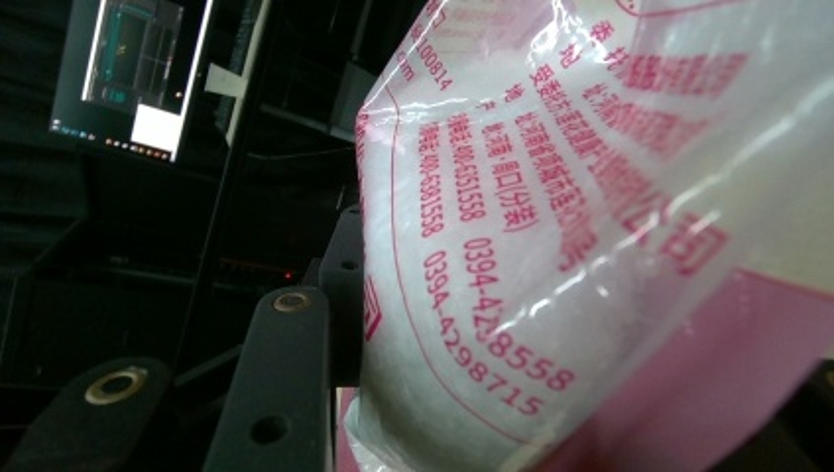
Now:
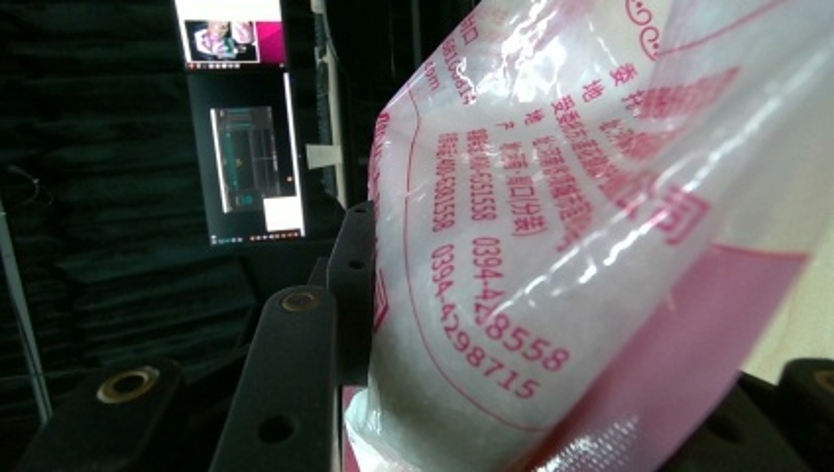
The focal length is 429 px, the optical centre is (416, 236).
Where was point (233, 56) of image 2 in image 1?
out of view
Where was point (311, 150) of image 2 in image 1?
[214, 72]
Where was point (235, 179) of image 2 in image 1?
[109, 68]
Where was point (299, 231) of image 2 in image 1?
[170, 154]
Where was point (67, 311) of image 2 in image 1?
out of view
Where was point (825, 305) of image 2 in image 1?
hidden
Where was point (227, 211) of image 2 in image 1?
[86, 99]
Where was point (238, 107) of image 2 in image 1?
out of view
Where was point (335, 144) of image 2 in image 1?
[244, 77]
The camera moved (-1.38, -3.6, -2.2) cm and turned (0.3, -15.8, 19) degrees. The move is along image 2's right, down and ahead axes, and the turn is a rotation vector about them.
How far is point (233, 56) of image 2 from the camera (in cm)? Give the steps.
Match in image 1: out of view, so can't triangulate
Depth ≈ 169.6 cm
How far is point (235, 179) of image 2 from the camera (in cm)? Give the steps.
Match in image 1: (109, 68)
Lens distortion: small
Corrected for the turn = (109, 68) rotated by (-0.3, 15.8, -19) degrees = (230, 170)
Shift in y = 170 - 179 = -9 px, too small to triangulate
Depth ≈ 181.4 cm
